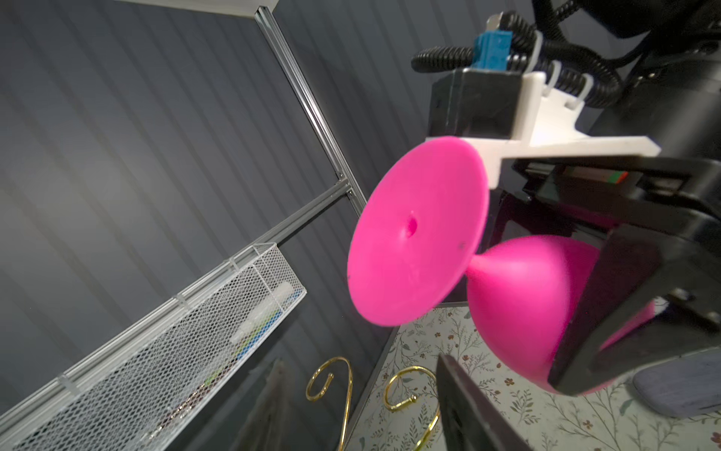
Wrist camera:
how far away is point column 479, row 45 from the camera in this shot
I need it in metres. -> Around 0.106 m
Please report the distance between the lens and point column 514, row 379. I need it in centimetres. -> Around 50.3 cm
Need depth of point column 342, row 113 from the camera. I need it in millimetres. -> Around 729 mm
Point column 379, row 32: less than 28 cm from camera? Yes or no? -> No
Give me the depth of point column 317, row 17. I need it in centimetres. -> Around 64.0 cm
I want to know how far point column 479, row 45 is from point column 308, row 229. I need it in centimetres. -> Around 60.2 cm
